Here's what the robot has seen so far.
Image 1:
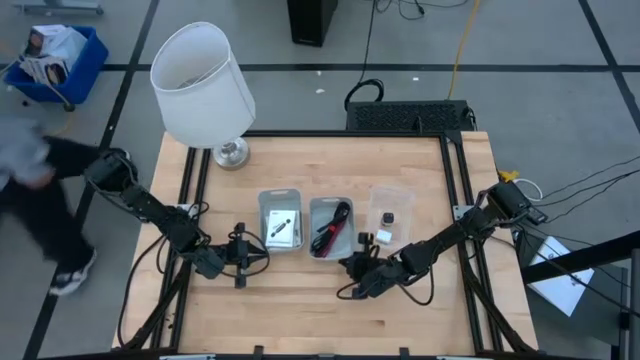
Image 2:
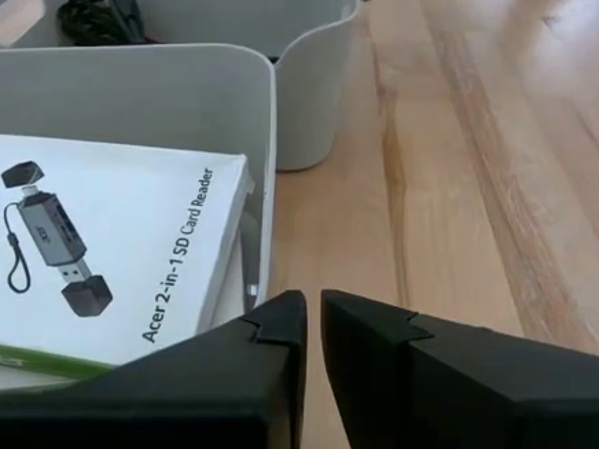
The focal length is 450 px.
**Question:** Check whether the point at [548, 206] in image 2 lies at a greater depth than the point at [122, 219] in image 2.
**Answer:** Yep

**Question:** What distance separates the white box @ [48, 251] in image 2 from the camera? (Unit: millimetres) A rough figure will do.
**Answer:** 142 millimeters

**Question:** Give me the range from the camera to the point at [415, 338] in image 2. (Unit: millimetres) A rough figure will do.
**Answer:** 66 millimeters

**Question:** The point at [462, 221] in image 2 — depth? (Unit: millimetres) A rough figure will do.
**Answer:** 222 millimeters

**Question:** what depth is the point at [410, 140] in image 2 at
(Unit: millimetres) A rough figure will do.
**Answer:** 265 millimeters

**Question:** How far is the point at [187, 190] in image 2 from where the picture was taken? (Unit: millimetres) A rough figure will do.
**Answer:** 161 millimeters

